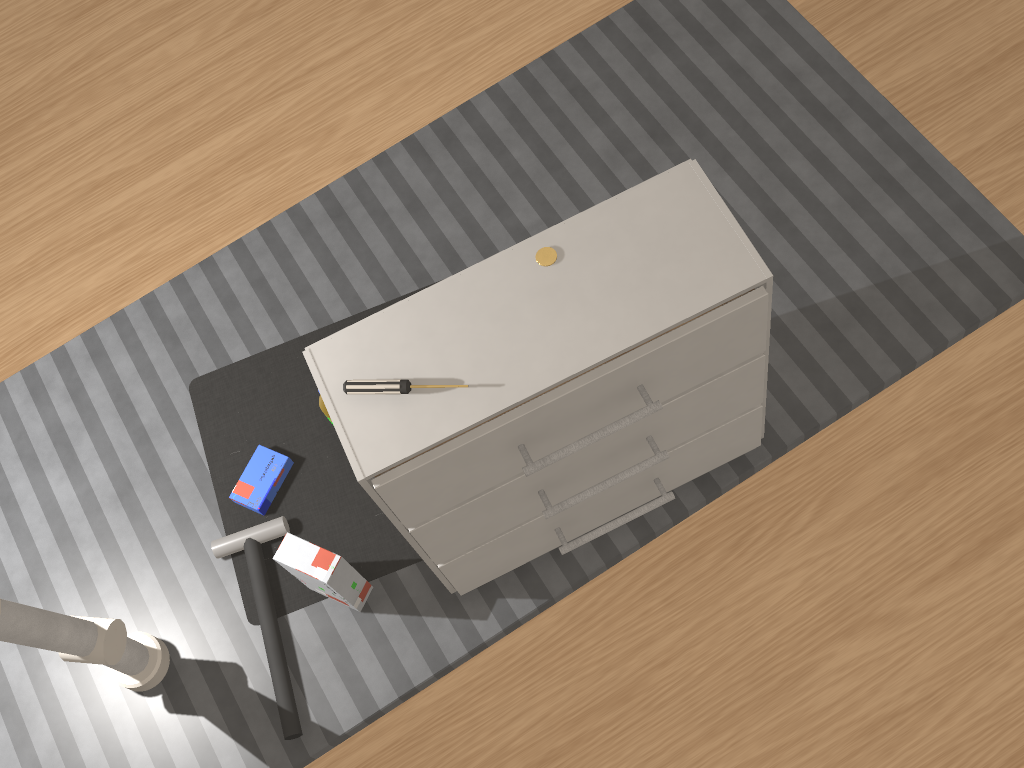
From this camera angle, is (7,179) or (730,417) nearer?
(730,417)

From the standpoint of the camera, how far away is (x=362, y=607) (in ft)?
5.552

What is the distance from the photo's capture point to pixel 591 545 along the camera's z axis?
5.501ft

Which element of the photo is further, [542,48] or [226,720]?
[542,48]

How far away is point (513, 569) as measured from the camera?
1.681 m

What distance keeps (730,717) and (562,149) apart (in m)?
1.070

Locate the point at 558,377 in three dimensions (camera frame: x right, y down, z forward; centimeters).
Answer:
(4.9, -0.7, 127.5)

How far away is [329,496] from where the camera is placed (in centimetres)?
177.3

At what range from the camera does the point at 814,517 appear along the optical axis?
2.340 m

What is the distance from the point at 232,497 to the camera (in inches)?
69.70

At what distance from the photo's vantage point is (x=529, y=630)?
92.21 inches

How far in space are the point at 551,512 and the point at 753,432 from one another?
0.338 meters

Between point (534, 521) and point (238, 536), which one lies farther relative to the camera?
point (238, 536)

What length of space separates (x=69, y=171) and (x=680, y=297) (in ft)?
7.173

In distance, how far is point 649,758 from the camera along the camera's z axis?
7.245 feet

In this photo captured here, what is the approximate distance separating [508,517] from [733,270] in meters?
0.428

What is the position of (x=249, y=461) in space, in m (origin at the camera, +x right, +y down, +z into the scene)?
(-0.388, 0.115, 1.790)
